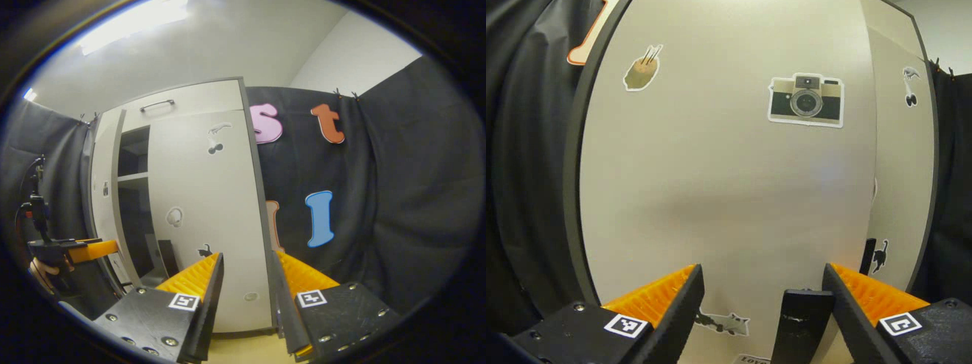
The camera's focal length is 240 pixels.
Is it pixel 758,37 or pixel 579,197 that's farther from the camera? pixel 579,197
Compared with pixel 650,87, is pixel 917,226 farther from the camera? yes
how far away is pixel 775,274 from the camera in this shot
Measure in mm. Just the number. 158
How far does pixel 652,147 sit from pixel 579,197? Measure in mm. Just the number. 94
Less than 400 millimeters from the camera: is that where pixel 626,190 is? yes
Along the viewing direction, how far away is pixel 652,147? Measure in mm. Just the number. 170
